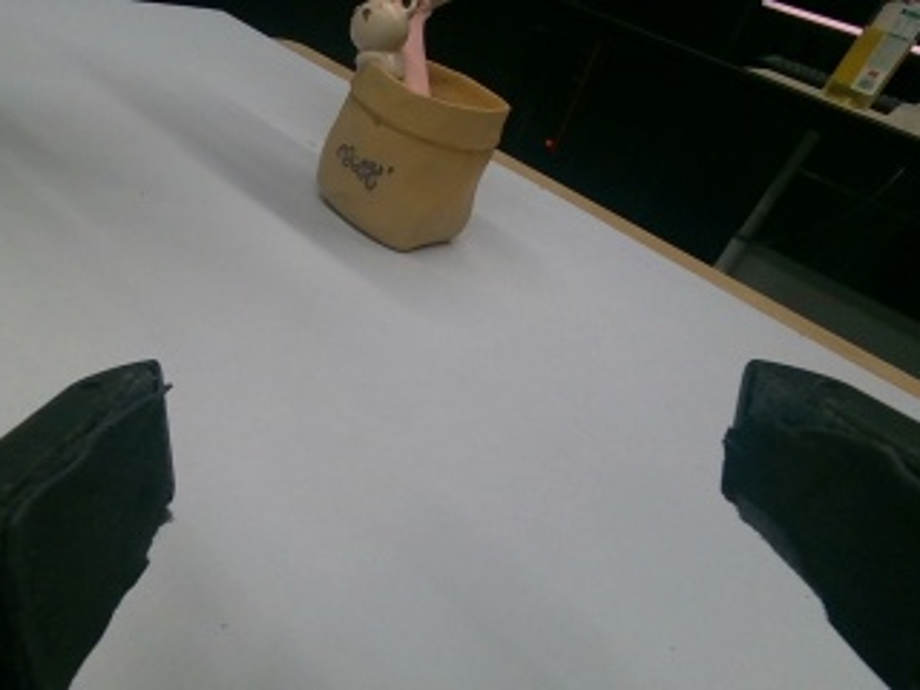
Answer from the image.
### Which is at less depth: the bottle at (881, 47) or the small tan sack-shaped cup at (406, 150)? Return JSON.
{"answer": "small tan sack-shaped cup"}

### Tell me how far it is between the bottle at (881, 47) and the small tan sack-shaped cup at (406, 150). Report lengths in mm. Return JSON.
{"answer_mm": 1170}

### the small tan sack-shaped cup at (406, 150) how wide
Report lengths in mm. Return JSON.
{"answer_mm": 76}

